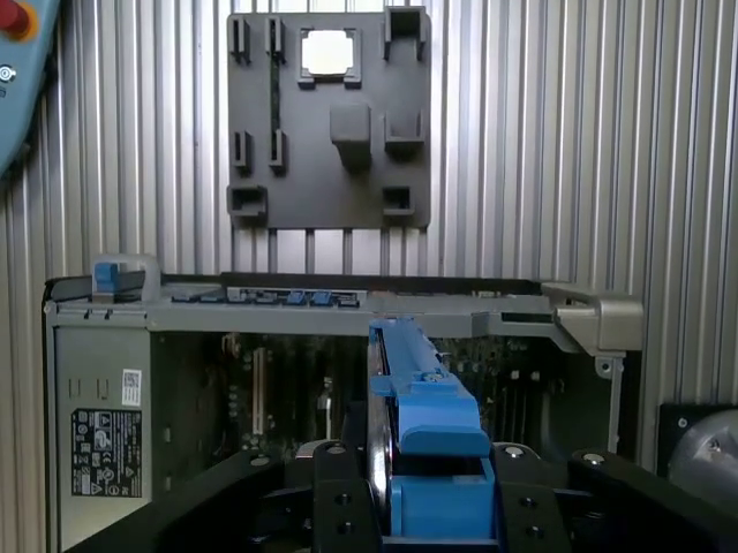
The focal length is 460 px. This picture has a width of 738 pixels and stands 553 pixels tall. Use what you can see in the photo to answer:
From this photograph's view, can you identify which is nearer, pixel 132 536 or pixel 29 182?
pixel 132 536

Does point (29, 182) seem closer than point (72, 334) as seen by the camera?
No

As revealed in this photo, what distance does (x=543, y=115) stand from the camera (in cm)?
47.2

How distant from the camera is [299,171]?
1.529 ft

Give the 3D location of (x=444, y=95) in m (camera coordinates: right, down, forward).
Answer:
(0.079, -0.195, 0.471)

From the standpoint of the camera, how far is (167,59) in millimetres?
467

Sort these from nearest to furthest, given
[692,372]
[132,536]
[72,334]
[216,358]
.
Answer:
[132,536]
[72,334]
[216,358]
[692,372]

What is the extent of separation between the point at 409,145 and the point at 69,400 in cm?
35.4

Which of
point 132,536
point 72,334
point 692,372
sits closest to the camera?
point 132,536

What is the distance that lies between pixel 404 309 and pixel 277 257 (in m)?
0.198

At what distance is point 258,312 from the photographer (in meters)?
0.311

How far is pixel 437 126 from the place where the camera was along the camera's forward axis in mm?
472

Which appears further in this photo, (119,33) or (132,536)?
(119,33)

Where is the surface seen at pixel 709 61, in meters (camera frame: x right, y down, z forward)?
(0.356, -0.231, 0.471)

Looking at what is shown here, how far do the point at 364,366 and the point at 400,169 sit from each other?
205mm

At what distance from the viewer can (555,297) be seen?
0.386m

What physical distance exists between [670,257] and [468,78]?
28.3 centimetres

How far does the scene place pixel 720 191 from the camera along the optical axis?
0.473 m

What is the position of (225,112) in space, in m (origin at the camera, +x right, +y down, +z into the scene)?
(-0.147, -0.176, 0.469)

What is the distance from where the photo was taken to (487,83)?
1.545 ft

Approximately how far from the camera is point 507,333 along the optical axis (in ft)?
1.077

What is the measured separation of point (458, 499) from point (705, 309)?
1.679 ft

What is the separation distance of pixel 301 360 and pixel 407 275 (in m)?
0.140
